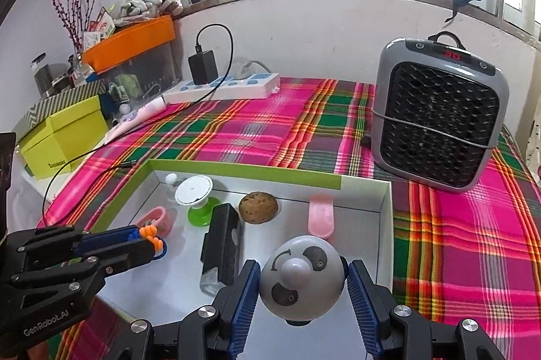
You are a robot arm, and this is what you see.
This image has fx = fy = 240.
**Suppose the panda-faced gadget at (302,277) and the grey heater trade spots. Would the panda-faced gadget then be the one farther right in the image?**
yes

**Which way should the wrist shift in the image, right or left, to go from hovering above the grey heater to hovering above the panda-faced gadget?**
left

